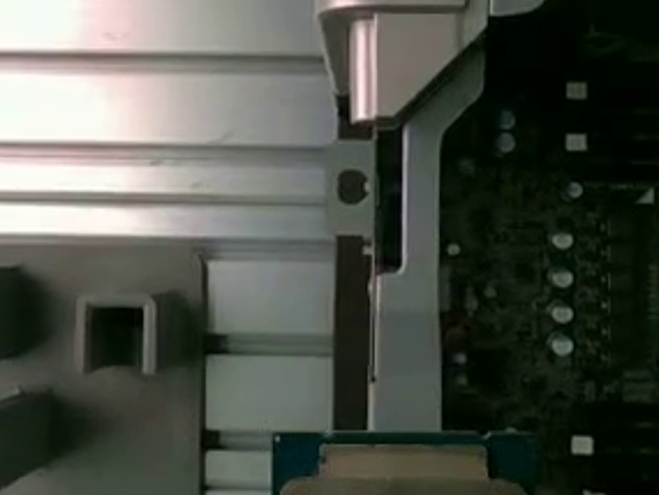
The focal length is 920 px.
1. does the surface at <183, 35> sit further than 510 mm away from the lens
no
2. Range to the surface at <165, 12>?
394 mm
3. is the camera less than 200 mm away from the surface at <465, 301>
no
